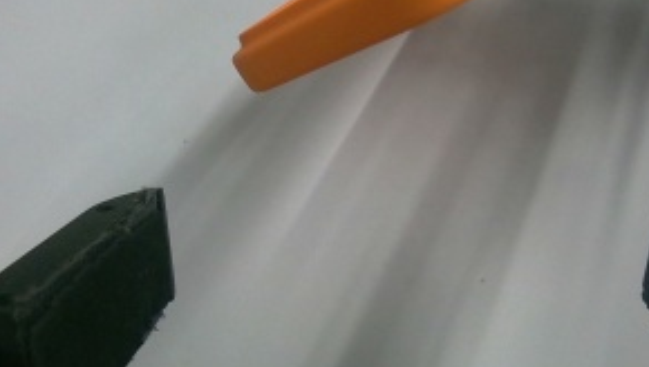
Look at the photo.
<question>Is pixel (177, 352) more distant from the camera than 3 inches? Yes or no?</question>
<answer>Yes</answer>
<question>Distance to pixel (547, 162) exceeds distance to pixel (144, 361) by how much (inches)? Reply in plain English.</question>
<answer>Approximately 1.6 inches.</answer>
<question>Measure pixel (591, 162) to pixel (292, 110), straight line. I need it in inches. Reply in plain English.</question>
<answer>I get 5.2 inches.</answer>
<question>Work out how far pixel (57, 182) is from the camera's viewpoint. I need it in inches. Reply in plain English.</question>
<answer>I'd estimate 7.5 inches.</answer>
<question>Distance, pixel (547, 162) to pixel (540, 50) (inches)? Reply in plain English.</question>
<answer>Looks like 2.6 inches.</answer>
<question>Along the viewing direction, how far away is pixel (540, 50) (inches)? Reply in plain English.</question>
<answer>Looks like 9.1 inches.</answer>
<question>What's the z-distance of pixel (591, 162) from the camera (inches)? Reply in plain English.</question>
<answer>Somewhere near 8.0 inches.</answer>
